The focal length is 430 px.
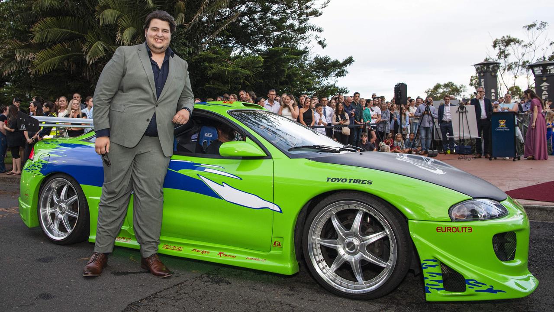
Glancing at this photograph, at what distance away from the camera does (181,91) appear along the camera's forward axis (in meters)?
3.81

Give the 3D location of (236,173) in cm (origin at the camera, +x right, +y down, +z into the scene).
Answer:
(-32, 13, 340)

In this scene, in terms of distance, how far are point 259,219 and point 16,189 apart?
7.94m

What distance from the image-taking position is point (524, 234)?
114 inches

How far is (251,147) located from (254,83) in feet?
57.1

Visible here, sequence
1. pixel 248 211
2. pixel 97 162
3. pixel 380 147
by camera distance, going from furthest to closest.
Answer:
pixel 380 147, pixel 97 162, pixel 248 211

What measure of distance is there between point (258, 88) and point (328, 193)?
1893cm

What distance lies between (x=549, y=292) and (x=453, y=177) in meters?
1.11

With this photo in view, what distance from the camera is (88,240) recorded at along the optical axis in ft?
13.5

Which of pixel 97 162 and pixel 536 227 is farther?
pixel 536 227

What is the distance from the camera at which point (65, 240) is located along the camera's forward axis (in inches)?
172

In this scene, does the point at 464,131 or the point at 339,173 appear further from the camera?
the point at 464,131

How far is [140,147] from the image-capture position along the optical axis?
361 cm

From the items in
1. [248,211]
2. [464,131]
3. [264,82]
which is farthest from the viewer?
[264,82]

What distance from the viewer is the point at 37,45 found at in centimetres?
1562

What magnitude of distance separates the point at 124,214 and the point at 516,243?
9.99 feet

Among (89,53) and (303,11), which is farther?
(303,11)

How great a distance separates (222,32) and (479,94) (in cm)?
1213

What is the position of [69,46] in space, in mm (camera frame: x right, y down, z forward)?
(-7270, -3852, 15211)

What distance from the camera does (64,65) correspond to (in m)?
15.5

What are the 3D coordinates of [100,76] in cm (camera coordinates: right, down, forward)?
(-149, -67, 365)

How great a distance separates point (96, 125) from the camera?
11.5 feet

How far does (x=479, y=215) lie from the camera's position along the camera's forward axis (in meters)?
2.79
